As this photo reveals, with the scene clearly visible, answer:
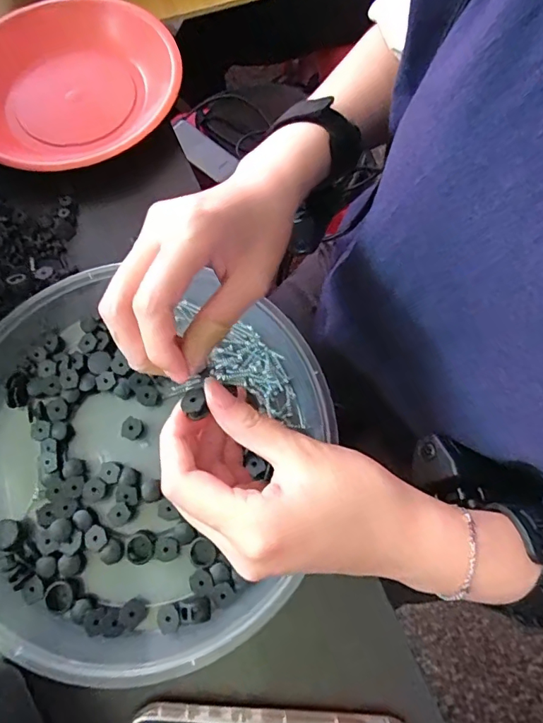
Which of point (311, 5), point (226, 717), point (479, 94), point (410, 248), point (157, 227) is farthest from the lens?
point (311, 5)

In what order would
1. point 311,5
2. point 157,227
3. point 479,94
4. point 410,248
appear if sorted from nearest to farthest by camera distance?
point 479,94 < point 157,227 < point 410,248 < point 311,5

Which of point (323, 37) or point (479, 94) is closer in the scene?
point (479, 94)

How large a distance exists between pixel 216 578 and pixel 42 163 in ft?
1.059

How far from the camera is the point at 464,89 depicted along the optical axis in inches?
7.03

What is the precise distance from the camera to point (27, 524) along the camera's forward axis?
0.296 meters

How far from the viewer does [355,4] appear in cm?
92.8

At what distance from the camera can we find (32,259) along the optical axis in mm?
347

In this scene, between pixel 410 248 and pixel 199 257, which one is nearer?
pixel 199 257

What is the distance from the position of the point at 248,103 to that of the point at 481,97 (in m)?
0.667

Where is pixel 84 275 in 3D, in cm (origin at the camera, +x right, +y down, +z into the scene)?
(-12.7, -5.9, 30.2)

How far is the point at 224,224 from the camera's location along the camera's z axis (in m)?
0.206

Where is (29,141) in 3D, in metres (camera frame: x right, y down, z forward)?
(-0.208, -0.189, 0.366)

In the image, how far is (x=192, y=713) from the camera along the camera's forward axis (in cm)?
26.6

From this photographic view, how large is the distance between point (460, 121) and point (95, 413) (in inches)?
10.89

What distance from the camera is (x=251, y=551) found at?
0.199 metres

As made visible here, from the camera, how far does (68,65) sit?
396 millimetres

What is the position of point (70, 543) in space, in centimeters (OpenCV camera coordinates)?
(-12.0, 10.6, 28.3)

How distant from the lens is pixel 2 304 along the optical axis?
1.104ft

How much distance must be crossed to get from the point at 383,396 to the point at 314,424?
7.4 centimetres

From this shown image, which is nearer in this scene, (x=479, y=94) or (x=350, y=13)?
(x=479, y=94)

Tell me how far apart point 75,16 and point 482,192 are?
41.5 centimetres

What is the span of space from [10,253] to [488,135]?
332 mm
